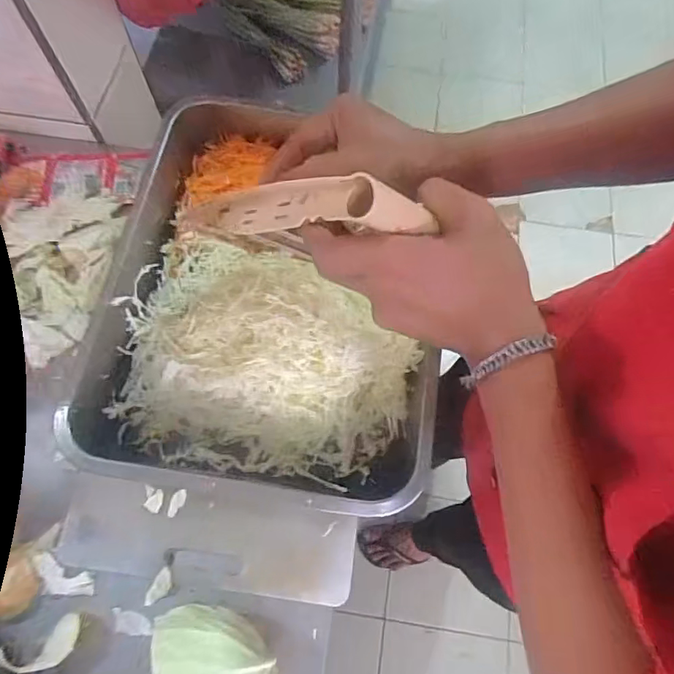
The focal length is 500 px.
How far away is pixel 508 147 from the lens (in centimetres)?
36.4

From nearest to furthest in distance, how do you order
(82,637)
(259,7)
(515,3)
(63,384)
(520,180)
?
(520,180) < (82,637) < (63,384) < (259,7) < (515,3)

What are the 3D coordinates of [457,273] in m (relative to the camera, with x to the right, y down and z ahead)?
(0.070, -0.037, 0.289)

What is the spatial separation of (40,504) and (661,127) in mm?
667

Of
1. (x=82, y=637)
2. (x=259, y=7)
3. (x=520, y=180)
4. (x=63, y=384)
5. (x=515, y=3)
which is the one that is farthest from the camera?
(x=515, y=3)

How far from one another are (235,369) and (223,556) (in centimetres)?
17.9

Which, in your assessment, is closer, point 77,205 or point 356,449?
point 356,449

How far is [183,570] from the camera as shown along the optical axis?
47.2 centimetres

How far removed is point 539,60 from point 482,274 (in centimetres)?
252.9

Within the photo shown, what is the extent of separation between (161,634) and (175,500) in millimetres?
122

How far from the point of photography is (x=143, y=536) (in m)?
0.480

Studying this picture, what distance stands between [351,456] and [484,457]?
12.9 centimetres

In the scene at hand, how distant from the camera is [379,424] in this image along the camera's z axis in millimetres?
509

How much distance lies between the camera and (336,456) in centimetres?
50.5

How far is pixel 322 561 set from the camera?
476 millimetres

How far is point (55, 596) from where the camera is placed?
460 mm

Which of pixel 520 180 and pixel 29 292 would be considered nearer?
pixel 520 180

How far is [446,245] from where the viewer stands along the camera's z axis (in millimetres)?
288

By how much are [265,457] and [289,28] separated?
930mm

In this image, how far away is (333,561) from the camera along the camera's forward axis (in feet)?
1.559

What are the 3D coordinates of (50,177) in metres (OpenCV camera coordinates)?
(-0.359, -0.200, 0.627)

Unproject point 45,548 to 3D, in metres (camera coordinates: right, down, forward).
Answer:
(-0.279, 0.203, 0.479)

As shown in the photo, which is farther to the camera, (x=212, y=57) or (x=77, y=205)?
(x=212, y=57)
